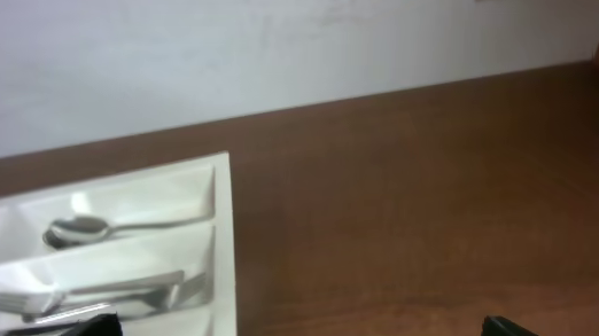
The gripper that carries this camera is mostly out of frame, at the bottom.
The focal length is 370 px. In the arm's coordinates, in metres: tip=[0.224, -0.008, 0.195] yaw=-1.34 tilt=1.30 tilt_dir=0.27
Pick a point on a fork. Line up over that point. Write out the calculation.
Fork: pixel (17, 303)
Spot straight below the gripper: below the picture
Offset right in the picture ≈ -0.315 m
Offset up in the picture ≈ 0.167 m
Picture right, in the arm's axes = (cos(yaw), sin(yaw)) = (cos(-1.34), sin(-1.34)) = (0.229, -0.973)
Picture up, in the arm's axes = (-sin(yaw), cos(yaw)) = (0.973, 0.229)
Move = offset right × picture right + offset up × picture up = -0.315 × (0.229, -0.973) + 0.167 × (0.973, 0.229) = (0.090, 0.345) m
Goal = tip + move = (0.224, -0.008) + (0.090, 0.345) = (0.314, 0.337) m
Distance to move = √(0.090² + 0.345²) = 0.357 m
Already lined up (within 0.02 m)? 0.357 ≥ 0.02, so no
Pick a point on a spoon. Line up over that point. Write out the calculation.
Spoon: pixel (78, 231)
Spot straight below the gripper: below the picture
Offset right in the picture ≈ -0.283 m
Offset up in the picture ≈ 0.253 m
Picture right, in the arm's axes = (cos(yaw), sin(yaw)) = (cos(-1.34), sin(-1.34)) = (0.229, -0.973)
Picture up, in the arm's axes = (-sin(yaw), cos(yaw)) = (0.973, 0.229)
Move = offset right × picture right + offset up × picture up = -0.283 × (0.229, -0.973) + 0.253 × (0.973, 0.229) = (0.181, 0.333) m
Goal = tip + move = (0.224, -0.008) + (0.181, 0.333) = (0.405, 0.325) m
Distance to move = √(0.181² + 0.333²) = 0.379 m
Already lined up (within 0.02 m)? 0.379 ≥ 0.02, so no
